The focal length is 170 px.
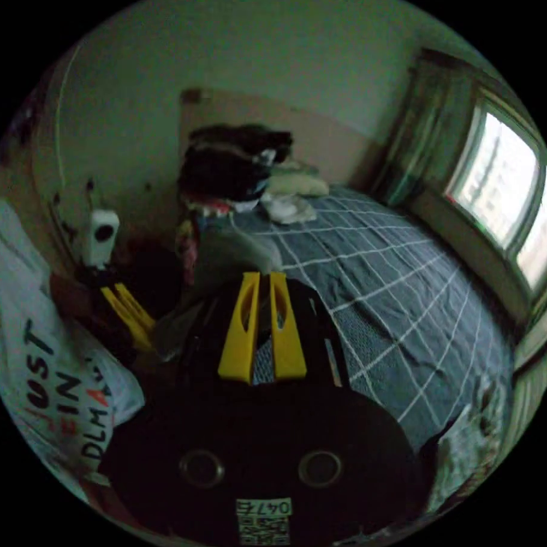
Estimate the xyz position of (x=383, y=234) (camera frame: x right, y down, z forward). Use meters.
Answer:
(0.931, -0.333, 1.223)

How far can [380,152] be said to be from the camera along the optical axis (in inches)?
67.67

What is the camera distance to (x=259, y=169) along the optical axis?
2.577ft

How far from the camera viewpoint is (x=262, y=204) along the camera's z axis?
3.448ft

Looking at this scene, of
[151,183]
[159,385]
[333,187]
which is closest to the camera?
[159,385]

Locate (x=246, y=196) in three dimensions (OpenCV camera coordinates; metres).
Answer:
(-0.160, -0.447, 0.919)

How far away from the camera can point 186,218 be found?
2.835 ft

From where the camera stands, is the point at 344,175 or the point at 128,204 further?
the point at 344,175

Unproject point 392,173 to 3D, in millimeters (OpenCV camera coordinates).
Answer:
(1578, -1324, 1663)

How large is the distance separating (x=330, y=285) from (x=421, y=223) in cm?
217.2

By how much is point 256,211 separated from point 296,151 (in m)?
1.058

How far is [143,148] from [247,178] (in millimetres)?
1046

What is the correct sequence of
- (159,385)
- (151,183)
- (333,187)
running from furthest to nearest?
1. (333,187)
2. (151,183)
3. (159,385)

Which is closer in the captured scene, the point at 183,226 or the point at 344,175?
the point at 183,226

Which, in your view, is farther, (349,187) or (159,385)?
(349,187)

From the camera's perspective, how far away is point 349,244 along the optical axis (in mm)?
971

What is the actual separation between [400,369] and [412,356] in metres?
0.113

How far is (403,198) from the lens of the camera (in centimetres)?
181.7

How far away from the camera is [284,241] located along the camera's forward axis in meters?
0.863

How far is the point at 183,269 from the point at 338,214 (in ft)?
3.831

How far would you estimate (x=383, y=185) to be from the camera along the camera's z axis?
1.824 metres

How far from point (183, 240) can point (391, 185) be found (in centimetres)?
244.0

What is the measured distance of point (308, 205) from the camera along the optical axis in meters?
1.117
